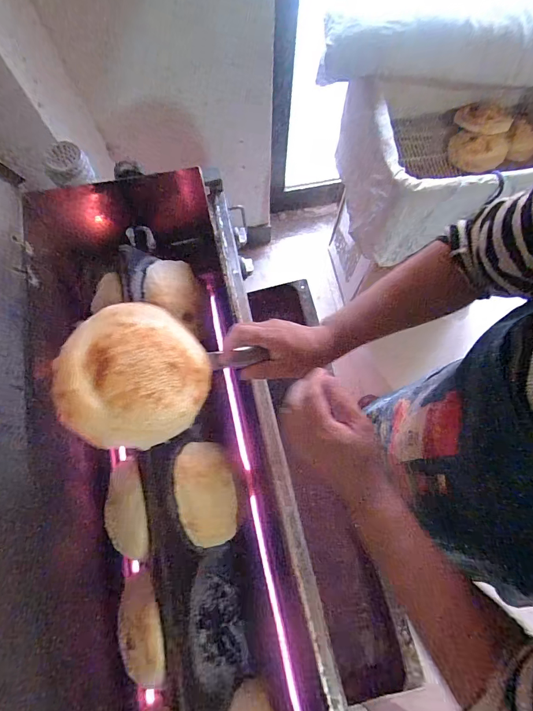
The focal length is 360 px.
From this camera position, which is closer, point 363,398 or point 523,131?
point 523,131

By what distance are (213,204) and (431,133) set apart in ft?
2.288

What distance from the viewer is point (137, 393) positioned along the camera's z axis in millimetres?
323

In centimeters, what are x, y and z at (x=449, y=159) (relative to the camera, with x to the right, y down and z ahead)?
(49.7, -53.2, 98.3)

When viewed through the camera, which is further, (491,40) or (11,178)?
(491,40)

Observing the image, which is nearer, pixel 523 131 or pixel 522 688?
pixel 522 688

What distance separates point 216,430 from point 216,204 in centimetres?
48.8

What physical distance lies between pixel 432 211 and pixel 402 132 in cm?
39.9

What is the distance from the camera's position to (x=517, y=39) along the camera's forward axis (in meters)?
0.776

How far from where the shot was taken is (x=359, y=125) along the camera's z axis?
3.152 ft

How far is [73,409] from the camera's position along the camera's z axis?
310mm

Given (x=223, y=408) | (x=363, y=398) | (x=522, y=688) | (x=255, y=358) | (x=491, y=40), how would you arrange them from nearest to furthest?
(x=522, y=688) → (x=255, y=358) → (x=223, y=408) → (x=491, y=40) → (x=363, y=398)

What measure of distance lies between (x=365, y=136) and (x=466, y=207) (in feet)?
1.238

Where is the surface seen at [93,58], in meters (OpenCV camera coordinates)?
(-0.379, -0.649, 0.791)

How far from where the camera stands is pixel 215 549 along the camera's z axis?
499mm

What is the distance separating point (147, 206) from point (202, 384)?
42.6 centimetres

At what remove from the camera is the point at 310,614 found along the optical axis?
1.917 feet

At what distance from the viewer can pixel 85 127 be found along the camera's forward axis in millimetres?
930

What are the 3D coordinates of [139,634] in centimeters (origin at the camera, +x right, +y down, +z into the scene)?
(-15.5, 34.0, 44.5)

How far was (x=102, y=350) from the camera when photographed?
327 millimetres

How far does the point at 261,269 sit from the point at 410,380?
2.441ft

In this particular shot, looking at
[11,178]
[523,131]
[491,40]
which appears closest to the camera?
[11,178]

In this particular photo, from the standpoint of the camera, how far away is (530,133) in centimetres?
95.2
